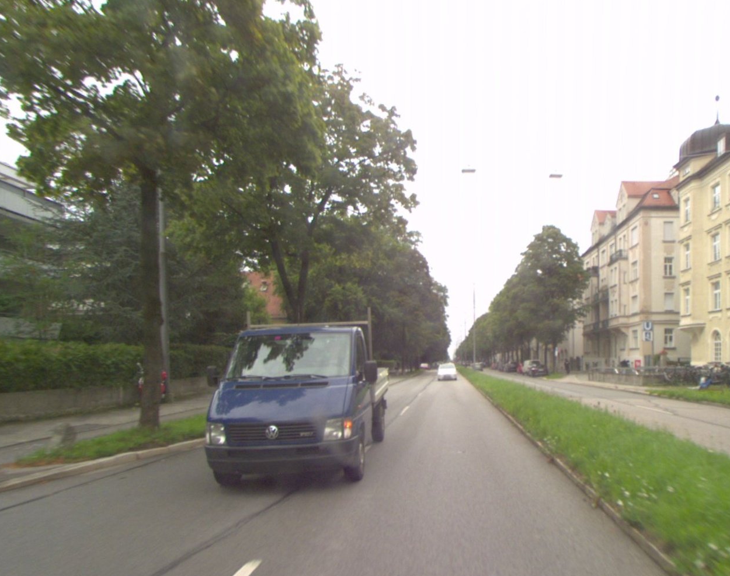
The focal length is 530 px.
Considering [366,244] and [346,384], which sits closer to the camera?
[346,384]

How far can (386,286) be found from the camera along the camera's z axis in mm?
64929

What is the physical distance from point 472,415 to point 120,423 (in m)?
9.52

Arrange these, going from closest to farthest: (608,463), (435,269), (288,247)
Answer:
1. (608,463)
2. (288,247)
3. (435,269)

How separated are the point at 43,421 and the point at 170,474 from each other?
7815mm

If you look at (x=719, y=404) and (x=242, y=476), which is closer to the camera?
(x=242, y=476)

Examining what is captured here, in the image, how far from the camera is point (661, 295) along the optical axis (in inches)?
1958

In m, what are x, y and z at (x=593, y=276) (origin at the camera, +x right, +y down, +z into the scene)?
(30.16, -1.63, 66.31)

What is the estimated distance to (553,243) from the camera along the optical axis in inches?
2302

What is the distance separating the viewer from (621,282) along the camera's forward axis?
179ft

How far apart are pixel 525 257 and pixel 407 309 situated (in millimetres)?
20932

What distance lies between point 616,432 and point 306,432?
16.5ft

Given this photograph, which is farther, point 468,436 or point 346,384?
point 468,436

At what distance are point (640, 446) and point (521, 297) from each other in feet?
183

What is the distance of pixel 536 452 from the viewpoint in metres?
8.50

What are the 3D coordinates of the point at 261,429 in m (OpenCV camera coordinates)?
(-1.15, 1.68, 6.31)

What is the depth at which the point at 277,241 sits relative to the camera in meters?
19.1

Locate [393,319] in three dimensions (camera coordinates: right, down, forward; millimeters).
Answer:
(3784, 3743, 60810)

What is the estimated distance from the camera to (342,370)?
7957 mm

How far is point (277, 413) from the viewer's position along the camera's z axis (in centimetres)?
646

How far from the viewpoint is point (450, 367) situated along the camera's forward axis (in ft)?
149

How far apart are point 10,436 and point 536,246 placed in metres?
64.0

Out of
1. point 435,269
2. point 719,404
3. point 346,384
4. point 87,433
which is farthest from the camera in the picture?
point 435,269
